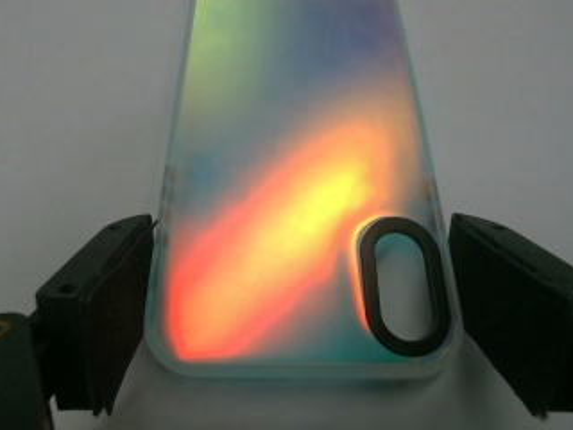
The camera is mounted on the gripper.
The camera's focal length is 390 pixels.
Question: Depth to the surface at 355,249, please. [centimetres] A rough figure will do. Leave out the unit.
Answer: 10

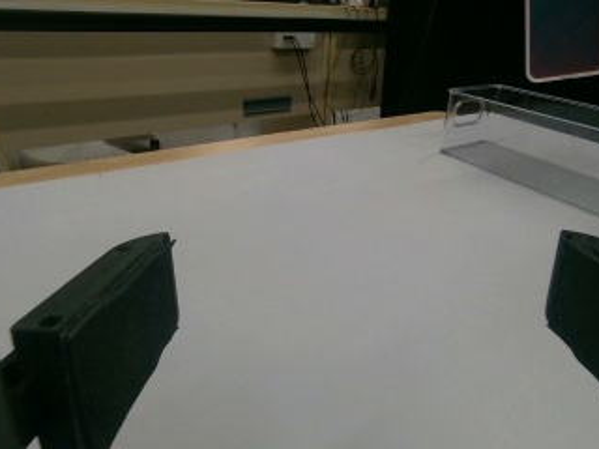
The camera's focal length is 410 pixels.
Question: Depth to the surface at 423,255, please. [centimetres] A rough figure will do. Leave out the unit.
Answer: 29

